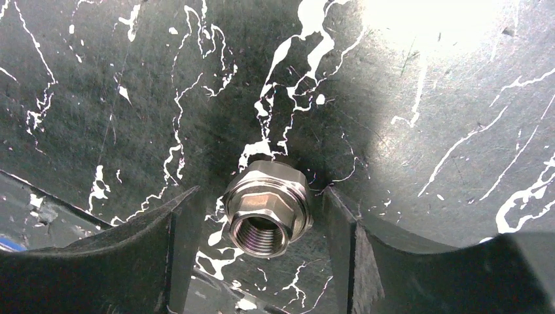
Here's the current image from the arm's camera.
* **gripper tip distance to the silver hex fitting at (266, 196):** 24 mm.
